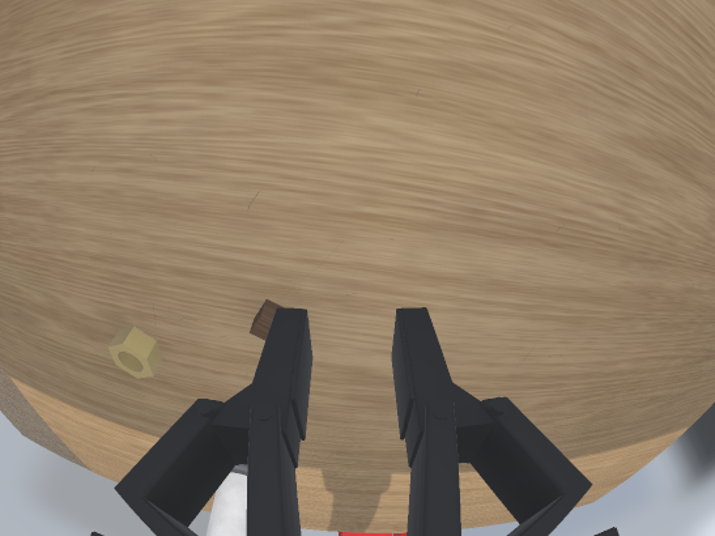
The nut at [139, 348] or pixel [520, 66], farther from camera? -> The nut at [139, 348].
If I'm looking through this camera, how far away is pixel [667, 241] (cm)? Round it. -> 18 centimeters.
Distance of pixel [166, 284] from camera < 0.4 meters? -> Yep.
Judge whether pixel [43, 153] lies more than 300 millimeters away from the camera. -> Nope.
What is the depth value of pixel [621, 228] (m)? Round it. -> 0.18 meters.
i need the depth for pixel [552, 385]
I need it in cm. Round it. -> 27 centimeters.
